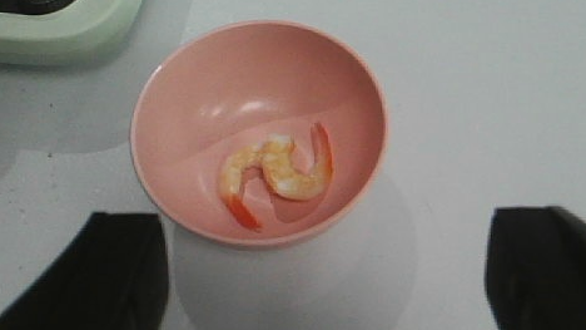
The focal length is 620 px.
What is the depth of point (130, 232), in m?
0.101
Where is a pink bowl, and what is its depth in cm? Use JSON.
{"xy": [249, 80], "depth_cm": 37.2}
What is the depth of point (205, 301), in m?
0.333
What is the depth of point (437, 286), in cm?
33.8
